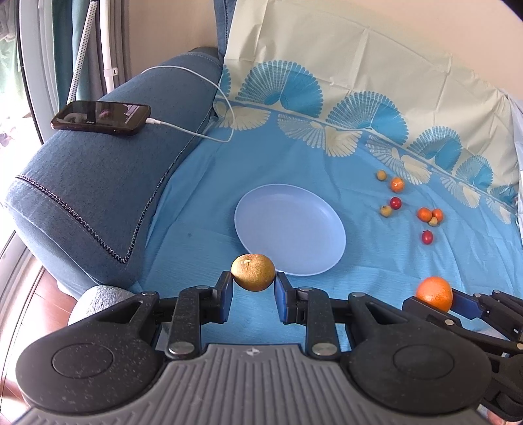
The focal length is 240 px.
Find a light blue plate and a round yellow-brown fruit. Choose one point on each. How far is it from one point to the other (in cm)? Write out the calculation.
Light blue plate: at (286, 223), depth ≈ 42.7 cm
Round yellow-brown fruit: at (253, 272), depth ≈ 14.0 cm
Offset across the image ≈ 6.0 cm
Depth offset = 42.7 - 14.0 = 28.7 cm
Straight-line distance = √(offset across the image² + depth offset²) = √(6.0² + 28.7²) = 29.3 cm
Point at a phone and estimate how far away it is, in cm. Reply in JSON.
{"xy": [80, 115], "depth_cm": 27.5}
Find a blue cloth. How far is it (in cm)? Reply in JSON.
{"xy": [82, 204], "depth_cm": 22.3}
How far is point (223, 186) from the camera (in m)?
0.465
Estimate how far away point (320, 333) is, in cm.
6.8
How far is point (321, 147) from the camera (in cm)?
60.3
